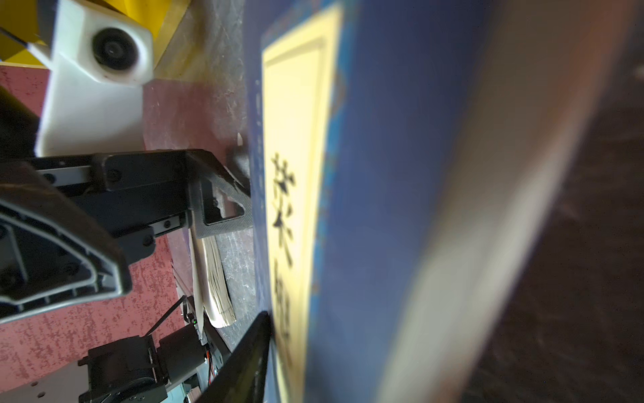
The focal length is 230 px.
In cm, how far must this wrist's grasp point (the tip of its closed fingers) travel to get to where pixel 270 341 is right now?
2.0

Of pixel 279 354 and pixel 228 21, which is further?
pixel 228 21

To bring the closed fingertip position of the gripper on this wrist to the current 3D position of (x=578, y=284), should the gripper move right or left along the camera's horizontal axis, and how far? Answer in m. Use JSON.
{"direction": "right", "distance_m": 0.058}

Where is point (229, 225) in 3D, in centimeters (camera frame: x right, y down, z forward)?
(-6.5, 2.0, 16.5)

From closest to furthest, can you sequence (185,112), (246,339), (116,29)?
(246,339)
(116,29)
(185,112)

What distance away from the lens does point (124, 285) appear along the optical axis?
3.26 inches

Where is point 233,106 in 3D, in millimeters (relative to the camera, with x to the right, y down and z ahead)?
(-58, -58, 154)

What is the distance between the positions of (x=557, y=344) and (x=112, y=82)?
205mm

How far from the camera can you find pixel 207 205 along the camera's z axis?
0.178m

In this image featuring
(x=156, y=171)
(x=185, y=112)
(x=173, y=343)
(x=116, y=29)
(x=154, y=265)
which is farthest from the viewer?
(x=154, y=265)

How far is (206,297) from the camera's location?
0.258 m

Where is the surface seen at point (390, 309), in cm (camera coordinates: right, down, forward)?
(2.3, 3.4, 7.3)

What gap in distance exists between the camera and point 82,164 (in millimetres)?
133

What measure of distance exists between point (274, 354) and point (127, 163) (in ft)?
0.452

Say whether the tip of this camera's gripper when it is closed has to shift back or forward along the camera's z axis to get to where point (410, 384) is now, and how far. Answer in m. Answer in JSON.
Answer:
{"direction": "back", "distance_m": 0.035}

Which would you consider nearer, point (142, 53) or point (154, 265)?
point (142, 53)

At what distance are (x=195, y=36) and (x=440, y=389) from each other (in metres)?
0.248

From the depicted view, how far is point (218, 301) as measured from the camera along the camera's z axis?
248mm

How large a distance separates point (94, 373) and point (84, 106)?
0.323m

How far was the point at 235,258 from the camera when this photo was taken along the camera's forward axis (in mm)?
213

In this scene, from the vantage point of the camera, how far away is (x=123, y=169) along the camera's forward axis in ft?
0.460

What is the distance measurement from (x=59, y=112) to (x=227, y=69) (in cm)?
9.0

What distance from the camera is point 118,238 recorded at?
143 mm

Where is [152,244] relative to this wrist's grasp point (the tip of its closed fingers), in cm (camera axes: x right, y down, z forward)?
(-11.7, -1.8, 6.6)

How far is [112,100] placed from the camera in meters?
0.134

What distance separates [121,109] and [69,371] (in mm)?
334

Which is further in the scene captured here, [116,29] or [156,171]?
[156,171]
